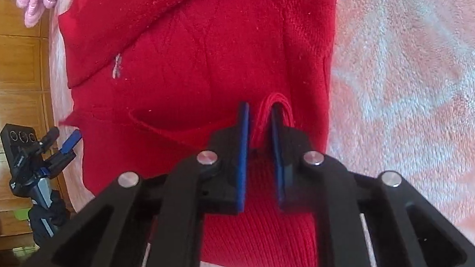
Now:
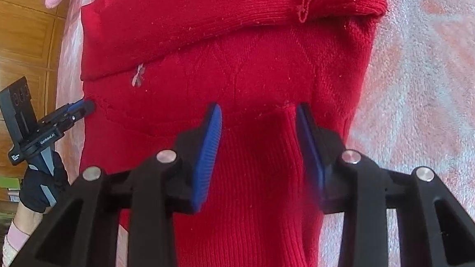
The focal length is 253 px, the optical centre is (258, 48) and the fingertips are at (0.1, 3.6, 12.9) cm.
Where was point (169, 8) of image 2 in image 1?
out of view
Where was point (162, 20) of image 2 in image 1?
[129, 3]
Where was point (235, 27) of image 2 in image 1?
out of view
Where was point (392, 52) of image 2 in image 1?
out of view
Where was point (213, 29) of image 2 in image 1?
out of view
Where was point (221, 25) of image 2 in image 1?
out of view
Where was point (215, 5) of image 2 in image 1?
out of view
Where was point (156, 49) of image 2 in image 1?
[128, 33]
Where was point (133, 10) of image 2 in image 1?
[103, 4]
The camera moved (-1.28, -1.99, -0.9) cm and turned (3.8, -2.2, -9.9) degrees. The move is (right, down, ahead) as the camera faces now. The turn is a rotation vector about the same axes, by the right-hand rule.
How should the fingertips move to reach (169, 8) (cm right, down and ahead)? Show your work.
In image 1: out of view, so can't triangulate
Depth ~ 22.1 cm
Right of the camera ~ -8.2 cm
Down from the camera ~ -3.7 cm
Offset = (right, down, depth) - fingertips = (-8.2, -3.7, 22.1) - (0.1, 3.6, 12.9) = (-8.3, -7.3, 9.2) cm
Between the fingers? no
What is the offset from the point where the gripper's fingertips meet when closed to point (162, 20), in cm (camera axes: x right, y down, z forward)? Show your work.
In image 1: (129, 3)
Lens distortion: too large to triangulate
Depth ~ 22.4 cm
Right of the camera ~ -9.0 cm
Down from the camera ~ -2.6 cm
Offset = (right, down, depth) - fingertips = (-9.0, -2.6, 22.4) - (0.1, 3.6, 12.9) = (-9.1, -6.2, 9.5) cm
Between the fingers? no
